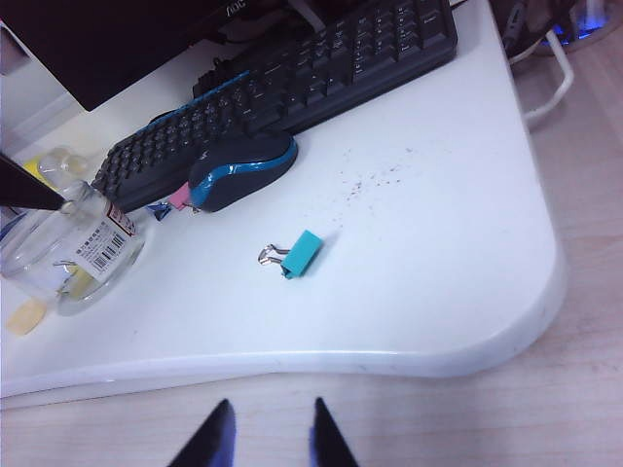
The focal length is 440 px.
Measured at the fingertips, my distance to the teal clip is 0.15 metres.
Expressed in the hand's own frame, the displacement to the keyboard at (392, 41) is 0.06 metres right, 0.03 metres up and 0.32 metres forward.
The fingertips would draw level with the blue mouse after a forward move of 0.25 metres.
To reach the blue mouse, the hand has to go left.
